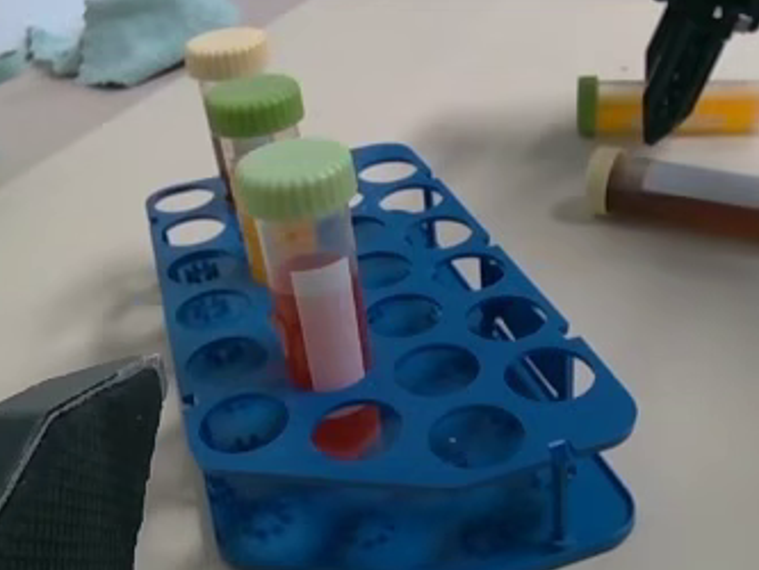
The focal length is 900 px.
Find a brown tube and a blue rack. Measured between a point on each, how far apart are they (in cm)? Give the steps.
Brown tube: pixel (630, 185), depth: about 43.7 cm
Blue rack: pixel (397, 511), depth: about 29.1 cm
Gap in the image plane: about 17.1 cm
Depth gap = 43.7 - 29.1 = 14.6 cm
Straight-line distance = sqrt(gap in the image plane^2 + depth gap^2) = sqrt(17.1^2 + 14.6^2) = 22.5 cm
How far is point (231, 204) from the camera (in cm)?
40.9
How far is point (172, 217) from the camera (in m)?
0.400
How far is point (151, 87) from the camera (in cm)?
72.2
